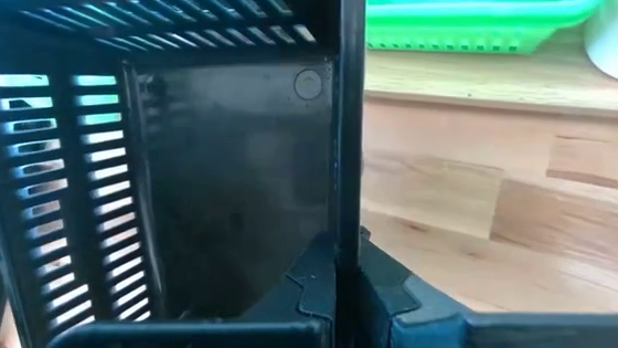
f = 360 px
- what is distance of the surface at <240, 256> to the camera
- 17.3 cm
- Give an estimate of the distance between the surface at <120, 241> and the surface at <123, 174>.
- 3.1 cm
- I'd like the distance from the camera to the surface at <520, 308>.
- 20.6 cm
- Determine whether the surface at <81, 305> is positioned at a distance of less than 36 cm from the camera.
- yes
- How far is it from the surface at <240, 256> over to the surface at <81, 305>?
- 6.9 cm
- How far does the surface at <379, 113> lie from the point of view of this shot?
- 25.7 cm
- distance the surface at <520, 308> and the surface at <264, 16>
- 20.8 cm
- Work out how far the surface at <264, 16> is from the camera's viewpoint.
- 12.4 cm
